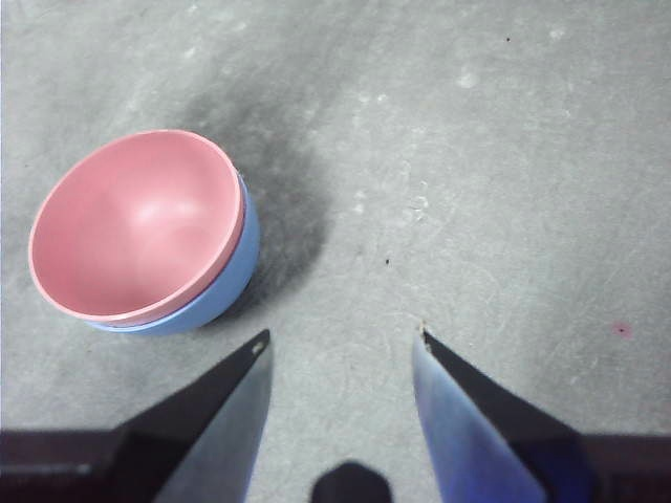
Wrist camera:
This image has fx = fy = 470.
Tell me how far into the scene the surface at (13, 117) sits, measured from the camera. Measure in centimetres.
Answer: 56.3
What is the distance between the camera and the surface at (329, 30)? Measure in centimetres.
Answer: 49.4
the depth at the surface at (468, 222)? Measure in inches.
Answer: 14.0
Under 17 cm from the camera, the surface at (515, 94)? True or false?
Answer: false
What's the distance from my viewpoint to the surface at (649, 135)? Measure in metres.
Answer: 0.350
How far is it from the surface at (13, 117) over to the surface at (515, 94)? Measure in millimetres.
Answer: 563
